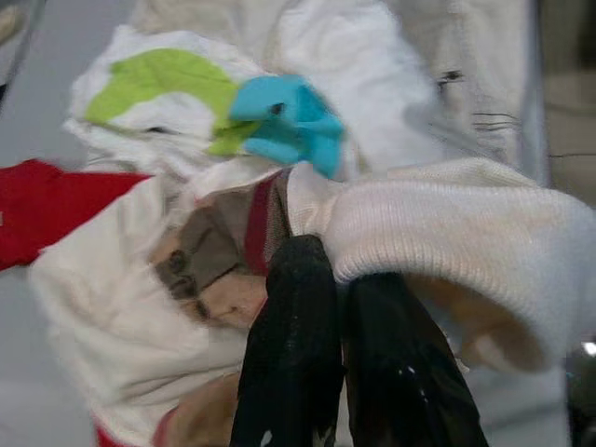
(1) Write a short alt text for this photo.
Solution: A black gripper holds a cream ribbed knit item above a pile of assorted clothes.
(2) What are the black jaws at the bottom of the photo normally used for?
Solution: Gripping and picking up objects
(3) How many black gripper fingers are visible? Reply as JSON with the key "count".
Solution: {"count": 2}
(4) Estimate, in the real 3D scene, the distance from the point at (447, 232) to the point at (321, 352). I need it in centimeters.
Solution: 3.3
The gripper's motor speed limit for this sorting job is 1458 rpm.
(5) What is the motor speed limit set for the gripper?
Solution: 1458 rpm
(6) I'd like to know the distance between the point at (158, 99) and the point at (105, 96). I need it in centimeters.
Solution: 9.7
